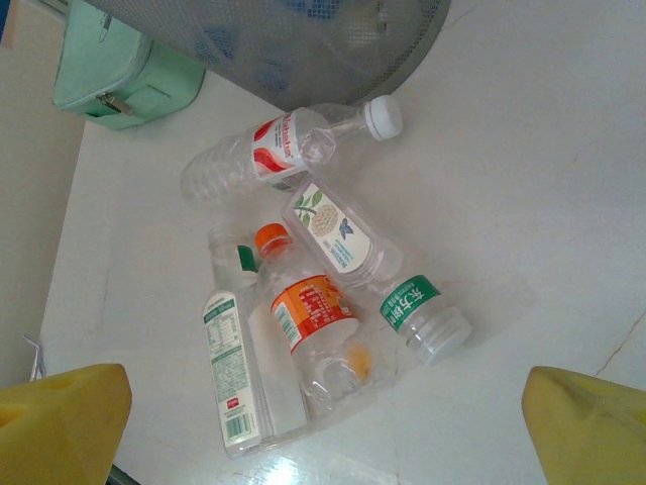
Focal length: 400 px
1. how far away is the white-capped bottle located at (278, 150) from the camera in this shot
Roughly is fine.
Approximately 32 centimetres.
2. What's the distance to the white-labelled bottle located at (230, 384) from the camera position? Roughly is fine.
Approximately 31 centimetres.
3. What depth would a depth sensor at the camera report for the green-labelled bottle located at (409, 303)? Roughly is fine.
Approximately 25 centimetres.
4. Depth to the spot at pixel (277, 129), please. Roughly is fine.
Approximately 33 centimetres.
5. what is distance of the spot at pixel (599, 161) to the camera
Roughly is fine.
Approximately 24 centimetres.
